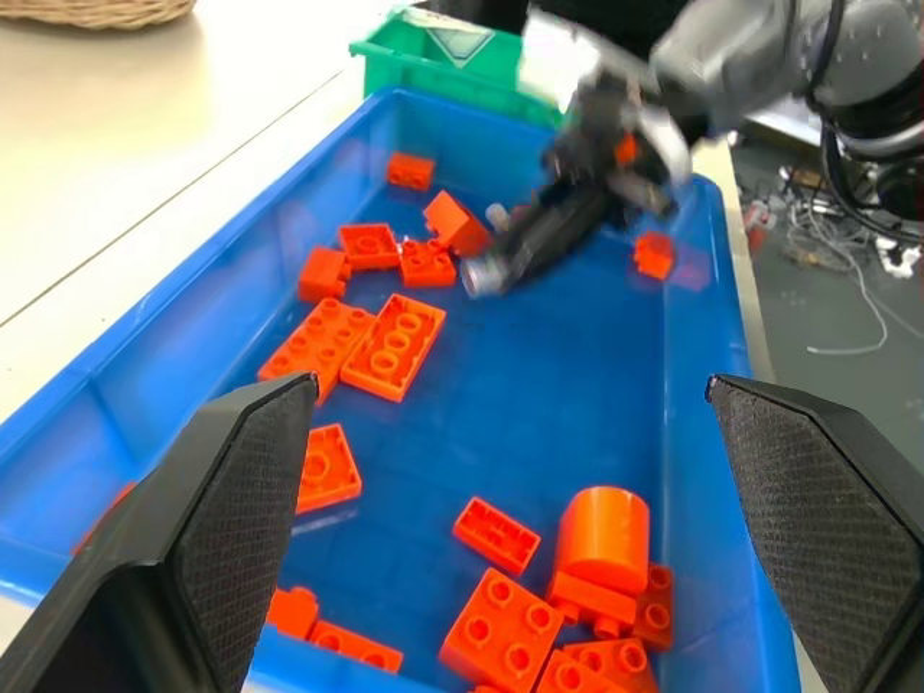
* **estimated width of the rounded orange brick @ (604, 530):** 3.3 centimetres
